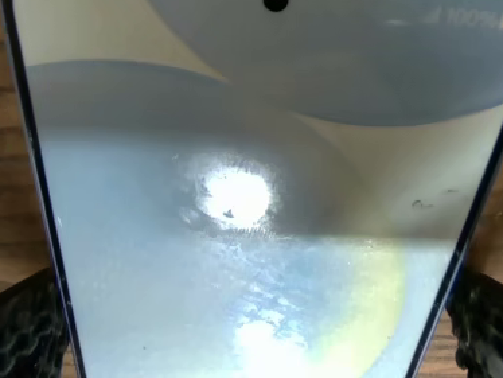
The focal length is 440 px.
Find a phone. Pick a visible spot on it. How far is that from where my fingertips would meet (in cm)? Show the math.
Where the fingertips would meet: pixel (261, 292), depth ≈ 9.5 cm
Phone: pixel (272, 96), depth ≈ 7.0 cm
Ahead = object depth − fingertip depth = 7.0 − 9.5 = -2.5 cm
Right of the fingertips ≈ 0.2 cm
Down from the fingertips ≈ -4.0 cm
Straight-line distance = √(ahead² + right² + down²) = √((-2.5)² + 0.2² + (-4.0)²) = 4.7 cm
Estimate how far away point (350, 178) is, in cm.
7.8
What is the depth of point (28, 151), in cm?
7.8
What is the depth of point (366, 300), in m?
0.09
